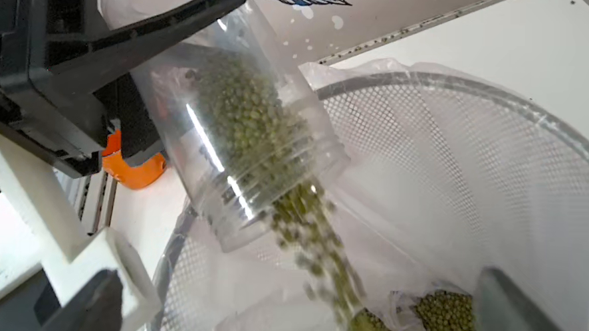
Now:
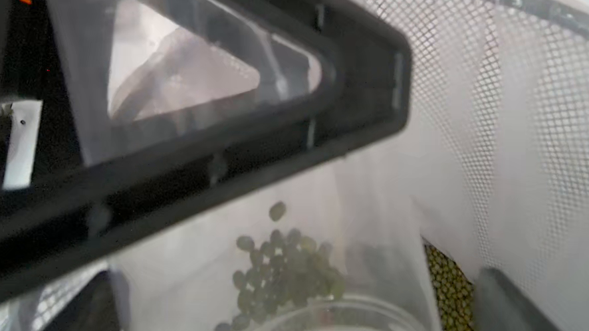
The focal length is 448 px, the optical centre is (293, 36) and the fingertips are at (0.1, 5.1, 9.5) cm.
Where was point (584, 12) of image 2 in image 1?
[471, 80]
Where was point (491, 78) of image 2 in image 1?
[440, 138]
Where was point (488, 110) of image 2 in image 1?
[450, 161]
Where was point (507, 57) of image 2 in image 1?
[442, 121]
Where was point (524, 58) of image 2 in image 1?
[452, 119]
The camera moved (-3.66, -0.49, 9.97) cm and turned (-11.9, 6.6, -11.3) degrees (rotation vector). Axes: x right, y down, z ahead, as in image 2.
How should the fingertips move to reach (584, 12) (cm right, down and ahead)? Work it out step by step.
Match in image 1: (471, 80)
Lens distortion: small
Without the rotation = (471, 80) rotated by (11.9, -6.6, 11.3) degrees = (410, 15)
Parallax in x = 410 - 584 = -174 px
Pixels from centre = 410 - 293 = 117 px
Depth = (focal length * move right - pixels from centre * move ahead) / parallax = (448 * (-3.66) - 117 * 9.97) / (-174) = (-1639.68 - 1166.49) / (-174) = -2806.17 / (-174) = 16.1 cm
Right of the camera = (x - centre x) * depth / focal length = (584 - 293) * 16.1 / 448 = 10.5 cm
Down from the camera = (y - centre y) * depth / focal length = (12 - 36) * 16.1 / 448 = -0.9 cm
From the fingertips = (right, down, depth) - fingertips = (10.5, -0.9, 16.1) - (0.1, 5.1, 9.5) = (10.4, -6.0, 6.6) cm
Is that point where the fingertips would close? no
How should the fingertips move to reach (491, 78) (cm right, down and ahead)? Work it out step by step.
Match in image 1: (440, 138)
Lens distortion: small
Without the rotation = (440, 138) rotated by (11.9, -6.6, 11.3) degrees = (369, 62)
Parallax in x = 369 - 491 = -122 px
Pixels from centre = 369 - 293 = 76 px
Depth = (focal length * move right - pixels from centre * move ahead) / parallax = (448 * (-3.66) - 76 * 9.97) / (-122) = (-1639.68 - 757.72) / (-122) = -2397.4 / (-122) = 19.7 cm
Right of the camera = (x - centre x) * depth / focal length = (491 - 293) * 19.7 / 448 = 8.7 cm
Down from the camera = (y - centre y) * depth / focal length = (78 - 36) * 19.7 / 448 = 1.8 cm
From the fingertips = (right, down, depth) - fingertips = (8.7, 1.8, 19.7) - (0.1, 5.1, 9.5) = (8.6, -3.3, 10.2) cm
Is that point where the fingertips would close? no
